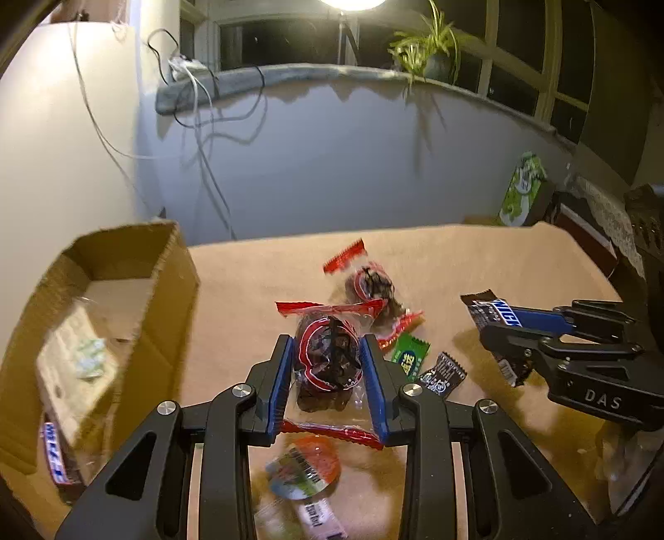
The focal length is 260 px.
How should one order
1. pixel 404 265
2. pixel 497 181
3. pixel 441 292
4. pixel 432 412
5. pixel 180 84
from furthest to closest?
pixel 497 181, pixel 180 84, pixel 404 265, pixel 441 292, pixel 432 412

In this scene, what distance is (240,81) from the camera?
41.3 centimetres

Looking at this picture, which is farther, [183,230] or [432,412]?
[183,230]

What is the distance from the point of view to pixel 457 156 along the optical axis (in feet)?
2.089

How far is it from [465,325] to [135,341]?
24.2 cm

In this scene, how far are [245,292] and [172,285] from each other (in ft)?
0.219

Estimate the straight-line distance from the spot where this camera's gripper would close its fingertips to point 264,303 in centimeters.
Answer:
9.2

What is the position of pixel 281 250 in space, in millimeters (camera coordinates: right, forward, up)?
(-46, 253, 24)

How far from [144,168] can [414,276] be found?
0.614 metres

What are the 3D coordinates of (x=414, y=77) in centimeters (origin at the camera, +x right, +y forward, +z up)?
(20.9, 44.5, 46.9)

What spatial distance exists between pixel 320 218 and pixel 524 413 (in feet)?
2.167

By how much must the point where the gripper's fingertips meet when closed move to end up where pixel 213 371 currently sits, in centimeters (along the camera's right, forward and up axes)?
(-8.1, 2.9, -3.4)

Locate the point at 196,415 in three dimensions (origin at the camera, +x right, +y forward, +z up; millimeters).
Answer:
(-42, 65, -45)

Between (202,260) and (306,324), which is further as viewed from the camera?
(202,260)

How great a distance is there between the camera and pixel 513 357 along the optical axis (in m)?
0.115

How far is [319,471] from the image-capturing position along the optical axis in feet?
0.346

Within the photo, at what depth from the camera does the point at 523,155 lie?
63.2cm

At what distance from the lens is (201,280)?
0.721 feet

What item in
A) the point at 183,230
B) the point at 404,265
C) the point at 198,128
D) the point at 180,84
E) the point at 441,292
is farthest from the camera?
the point at 183,230

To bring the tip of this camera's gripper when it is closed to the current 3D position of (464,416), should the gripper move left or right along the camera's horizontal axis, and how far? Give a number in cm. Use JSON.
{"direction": "right", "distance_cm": 4.5}

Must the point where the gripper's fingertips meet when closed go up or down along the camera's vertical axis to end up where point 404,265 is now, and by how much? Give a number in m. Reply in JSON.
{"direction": "up", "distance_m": 0.044}

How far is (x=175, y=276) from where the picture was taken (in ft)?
0.542

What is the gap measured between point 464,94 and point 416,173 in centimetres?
29.0

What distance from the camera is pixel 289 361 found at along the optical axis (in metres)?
0.098

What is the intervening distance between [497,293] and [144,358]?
11.95 inches

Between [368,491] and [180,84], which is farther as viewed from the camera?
[180,84]

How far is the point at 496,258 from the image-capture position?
26.1cm
